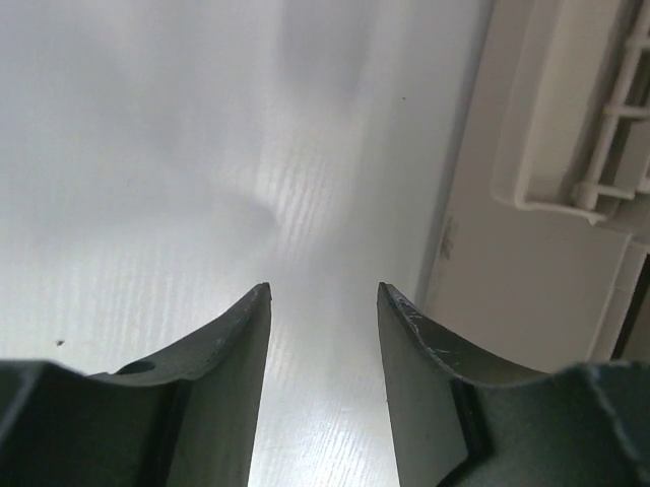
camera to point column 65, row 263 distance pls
6.0 inches, roughly.

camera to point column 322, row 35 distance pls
6.7 inches, roughly.

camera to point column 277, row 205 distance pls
7.2 inches, roughly.

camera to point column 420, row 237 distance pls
8.9 inches, roughly.

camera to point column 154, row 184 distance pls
6.2 inches, roughly.

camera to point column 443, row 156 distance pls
8.5 inches, roughly.

